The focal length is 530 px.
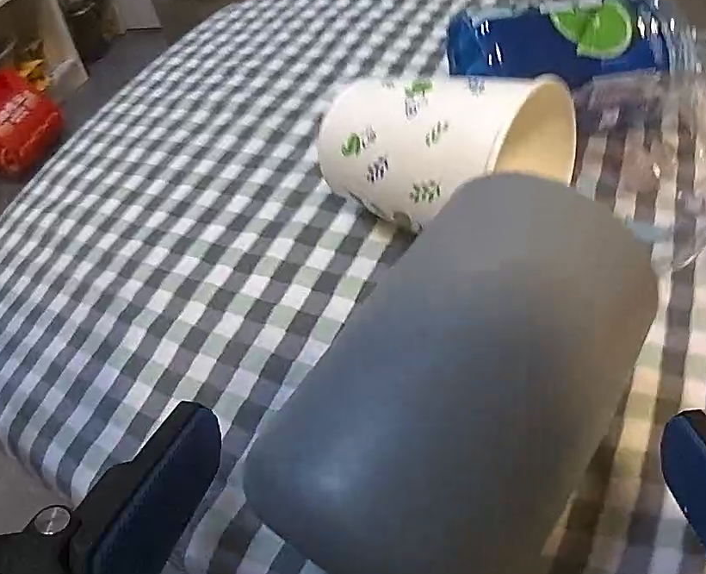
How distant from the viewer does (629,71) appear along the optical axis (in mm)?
189

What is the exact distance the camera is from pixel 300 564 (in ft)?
0.468

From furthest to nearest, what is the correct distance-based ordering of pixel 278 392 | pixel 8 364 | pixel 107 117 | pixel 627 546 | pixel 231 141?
pixel 107 117 > pixel 231 141 > pixel 8 364 > pixel 278 392 > pixel 627 546

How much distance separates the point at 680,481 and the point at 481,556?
0.044 meters

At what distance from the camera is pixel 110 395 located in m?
0.192

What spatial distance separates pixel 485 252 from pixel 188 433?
0.072 meters

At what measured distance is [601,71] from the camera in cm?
19.1

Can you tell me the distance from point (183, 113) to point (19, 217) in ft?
0.404

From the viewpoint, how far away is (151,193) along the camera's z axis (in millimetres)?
264

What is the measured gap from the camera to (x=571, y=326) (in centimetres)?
10.2

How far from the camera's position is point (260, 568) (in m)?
0.144

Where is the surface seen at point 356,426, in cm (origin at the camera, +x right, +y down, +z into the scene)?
(0.0, 2.6, 9.6)

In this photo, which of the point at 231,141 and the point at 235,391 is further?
the point at 231,141

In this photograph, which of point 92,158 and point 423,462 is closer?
point 423,462

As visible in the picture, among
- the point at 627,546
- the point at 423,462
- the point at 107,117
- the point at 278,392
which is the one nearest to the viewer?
the point at 423,462

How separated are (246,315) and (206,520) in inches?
3.16

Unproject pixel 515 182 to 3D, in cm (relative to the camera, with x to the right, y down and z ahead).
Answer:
(3.9, -2.5, 12.3)

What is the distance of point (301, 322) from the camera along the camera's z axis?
0.198 m

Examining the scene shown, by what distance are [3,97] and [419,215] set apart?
60.62 inches

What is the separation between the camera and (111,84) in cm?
156.1

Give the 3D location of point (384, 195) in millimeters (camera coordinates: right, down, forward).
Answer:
(11, -32, 182)

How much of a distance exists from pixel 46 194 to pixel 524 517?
312mm

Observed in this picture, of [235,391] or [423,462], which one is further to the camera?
[235,391]
